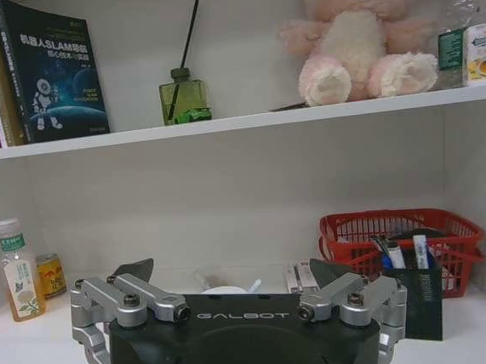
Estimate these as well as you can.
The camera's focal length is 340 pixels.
### What is the longest measurement of the bottle at [23, 283]?
202 millimeters

